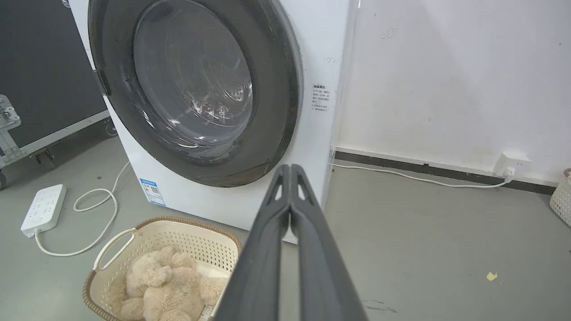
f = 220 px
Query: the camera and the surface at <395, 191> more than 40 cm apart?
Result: yep
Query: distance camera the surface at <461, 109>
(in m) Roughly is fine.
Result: 0.80 m
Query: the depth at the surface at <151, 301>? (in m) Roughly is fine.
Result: 0.44 m
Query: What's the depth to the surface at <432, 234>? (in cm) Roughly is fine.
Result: 71 cm
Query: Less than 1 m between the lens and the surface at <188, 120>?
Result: yep
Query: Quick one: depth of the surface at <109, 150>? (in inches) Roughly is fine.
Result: 46 in
